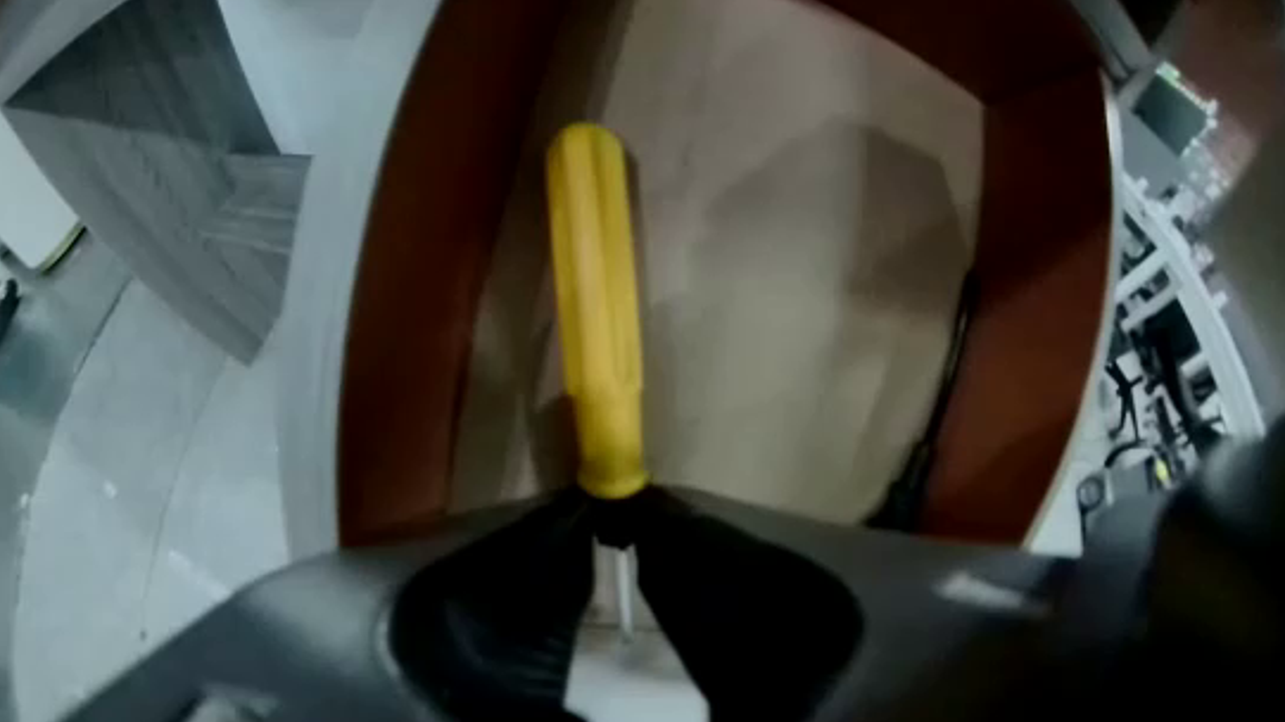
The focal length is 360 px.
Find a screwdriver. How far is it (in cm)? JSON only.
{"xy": [597, 302], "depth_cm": 9.9}
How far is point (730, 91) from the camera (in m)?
0.099
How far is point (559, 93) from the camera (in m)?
0.099
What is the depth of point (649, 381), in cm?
10.9
